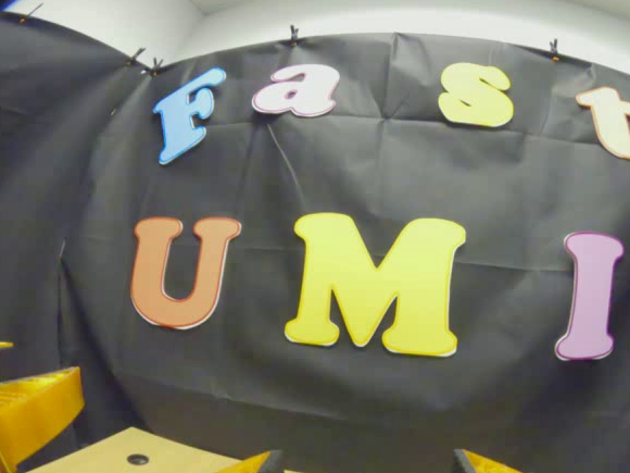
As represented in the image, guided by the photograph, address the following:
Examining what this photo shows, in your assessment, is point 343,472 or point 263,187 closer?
point 343,472

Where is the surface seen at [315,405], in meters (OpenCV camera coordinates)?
(-0.008, 0.390, 0.643)

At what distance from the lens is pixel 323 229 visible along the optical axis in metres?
0.75

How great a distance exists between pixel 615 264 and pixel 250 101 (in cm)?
104.3

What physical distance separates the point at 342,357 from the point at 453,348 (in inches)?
8.88

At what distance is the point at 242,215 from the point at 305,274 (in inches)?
8.80

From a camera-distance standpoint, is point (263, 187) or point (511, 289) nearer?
point (511, 289)

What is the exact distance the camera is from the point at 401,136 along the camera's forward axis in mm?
804

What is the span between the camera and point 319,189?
2.589ft

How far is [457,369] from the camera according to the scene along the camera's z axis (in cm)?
59.6

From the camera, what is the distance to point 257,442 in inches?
25.84

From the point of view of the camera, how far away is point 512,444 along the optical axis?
1.737ft

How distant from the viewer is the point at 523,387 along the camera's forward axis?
552mm

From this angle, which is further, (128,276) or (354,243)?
(128,276)

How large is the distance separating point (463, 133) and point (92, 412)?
1.31 metres

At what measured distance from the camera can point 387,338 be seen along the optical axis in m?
0.65

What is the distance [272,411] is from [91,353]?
0.57 meters

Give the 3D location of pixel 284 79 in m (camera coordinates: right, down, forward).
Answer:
(-0.109, -0.536, 0.942)

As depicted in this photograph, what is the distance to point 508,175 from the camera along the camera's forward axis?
0.71m

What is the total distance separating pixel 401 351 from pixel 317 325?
0.18 m

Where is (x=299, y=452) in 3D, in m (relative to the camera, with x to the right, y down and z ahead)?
(-0.053, 0.532, 0.632)
